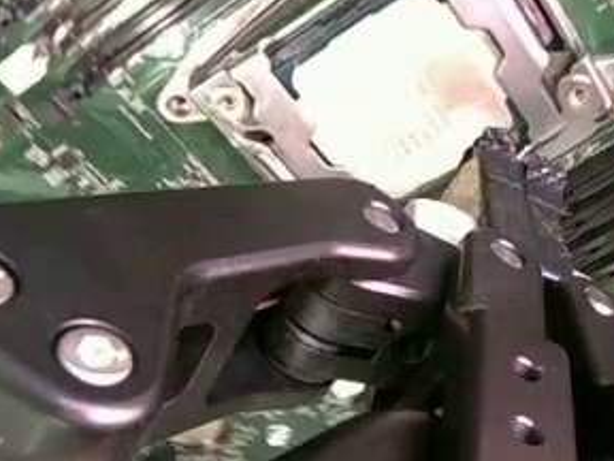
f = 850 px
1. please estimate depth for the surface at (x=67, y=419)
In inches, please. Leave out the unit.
2.7
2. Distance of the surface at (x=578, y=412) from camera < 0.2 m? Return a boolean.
true
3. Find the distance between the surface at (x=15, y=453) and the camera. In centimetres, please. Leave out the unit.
7.1
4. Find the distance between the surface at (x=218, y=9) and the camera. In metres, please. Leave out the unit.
0.196
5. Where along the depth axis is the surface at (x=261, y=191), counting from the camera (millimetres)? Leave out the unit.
106
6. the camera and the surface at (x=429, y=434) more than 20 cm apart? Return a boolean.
false
